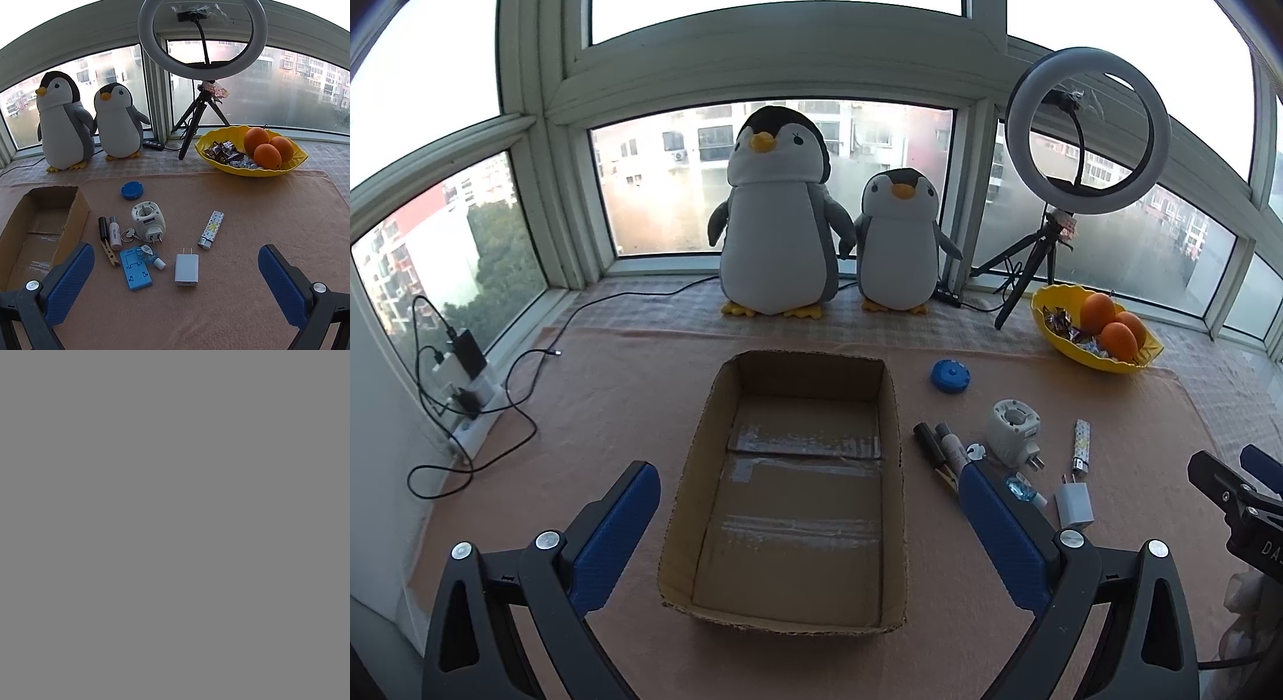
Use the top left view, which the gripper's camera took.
[request] From this vantage point, how far off is the blue round lid at <132, 190> in inches?
[reply] 16.6 inches
[request] please estimate depth for the empty cardboard box at <39, 231>
(in inches)
[reply] 13.8 inches
[request] depth from camera for the wooden clothespin at <110, 253>
(in inches)
[reply] 12.2 inches
[request] I'm trying to figure out if the white charger at <186, 270> or the patterned lighter at <210, 229> is closer to the camera. Which?
[reply] The white charger
[request] Before the grasp: does the white charger at <186, 270> fit within a 2 inches grip aperture? Reply YES or NO.
[reply] YES
[request] Range to the yellow bowl at <295, 166> in inches?
[reply] 16.3 inches
